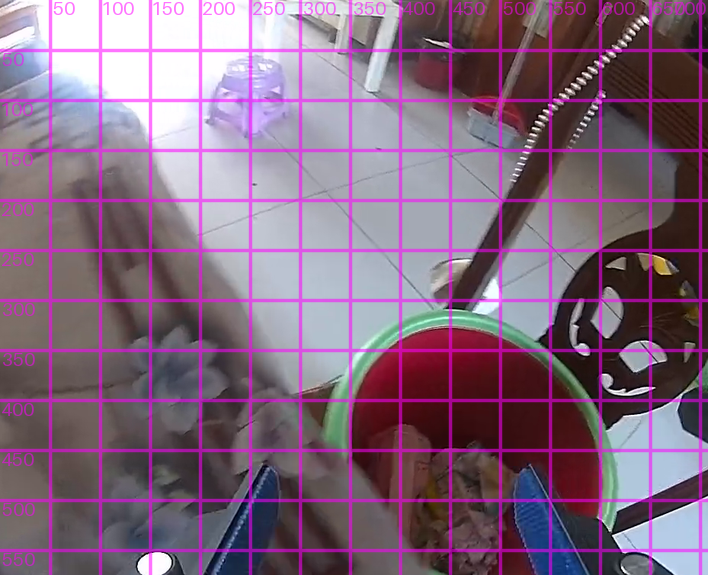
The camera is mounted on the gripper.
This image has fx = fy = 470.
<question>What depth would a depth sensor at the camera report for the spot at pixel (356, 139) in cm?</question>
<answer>177</answer>
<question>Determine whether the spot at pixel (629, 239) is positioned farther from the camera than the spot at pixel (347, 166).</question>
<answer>No</answer>
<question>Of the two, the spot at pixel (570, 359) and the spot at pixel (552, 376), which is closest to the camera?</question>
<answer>spot at pixel (552, 376)</answer>
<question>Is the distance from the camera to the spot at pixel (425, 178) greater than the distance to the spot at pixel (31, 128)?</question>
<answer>Yes</answer>
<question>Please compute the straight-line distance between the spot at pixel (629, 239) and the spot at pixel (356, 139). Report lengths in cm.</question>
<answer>150</answer>
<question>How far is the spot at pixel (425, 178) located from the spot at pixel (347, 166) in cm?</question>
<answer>28</answer>
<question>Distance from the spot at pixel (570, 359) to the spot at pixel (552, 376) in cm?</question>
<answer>8</answer>
